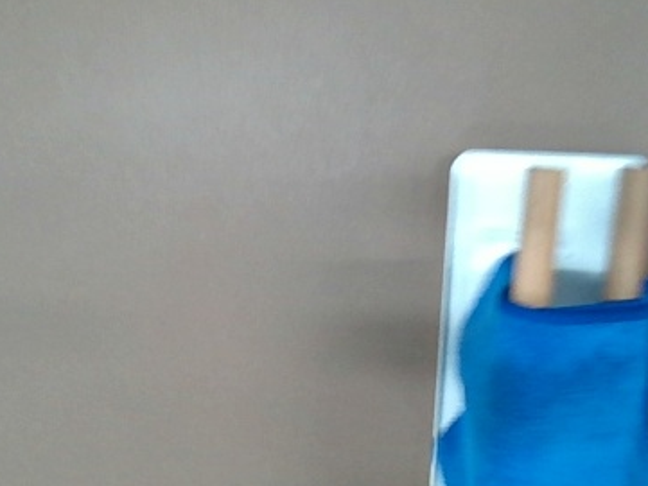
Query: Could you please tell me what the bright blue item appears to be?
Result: A piece of cloth
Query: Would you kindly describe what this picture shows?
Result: A slightly blurry view shows a plain greyish-brown surface with a white tray-like object at the right, holding a blue cloth and two light-brown, wood-coloured strips.
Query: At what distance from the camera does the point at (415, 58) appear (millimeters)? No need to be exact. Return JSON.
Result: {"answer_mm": 409}
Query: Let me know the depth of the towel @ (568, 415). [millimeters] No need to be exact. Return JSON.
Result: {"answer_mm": 290}
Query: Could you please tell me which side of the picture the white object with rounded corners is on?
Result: The right side
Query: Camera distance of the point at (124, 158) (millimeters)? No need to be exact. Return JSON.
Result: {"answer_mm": 448}
